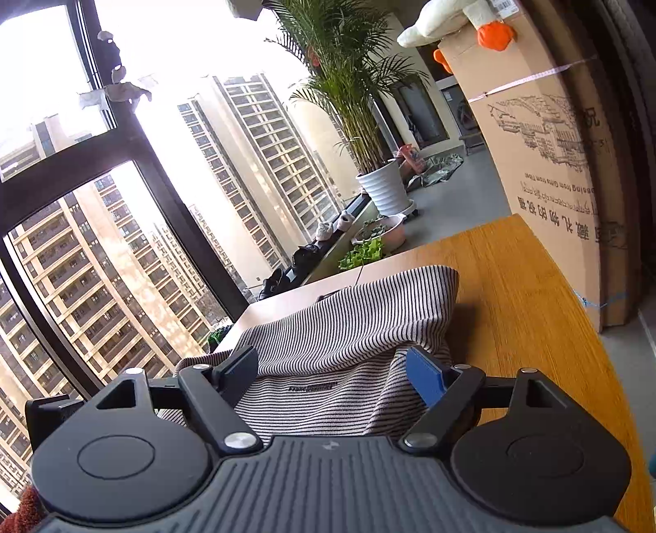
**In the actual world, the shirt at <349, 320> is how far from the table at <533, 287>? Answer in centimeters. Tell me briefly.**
19.7 centimetres or so.

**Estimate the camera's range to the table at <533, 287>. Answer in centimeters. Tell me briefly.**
Approximately 25.3 centimetres.

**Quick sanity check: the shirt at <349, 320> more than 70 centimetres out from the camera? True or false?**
False.

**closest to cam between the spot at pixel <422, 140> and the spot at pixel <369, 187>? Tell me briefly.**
It looks like the spot at pixel <369, 187> is nearer.

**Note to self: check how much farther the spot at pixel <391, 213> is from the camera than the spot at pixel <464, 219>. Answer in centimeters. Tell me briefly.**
The gap is 43.7 centimetres.

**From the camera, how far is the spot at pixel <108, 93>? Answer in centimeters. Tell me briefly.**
It's roughly 73.7 centimetres from the lens.

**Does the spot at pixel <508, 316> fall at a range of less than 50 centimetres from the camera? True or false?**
True.

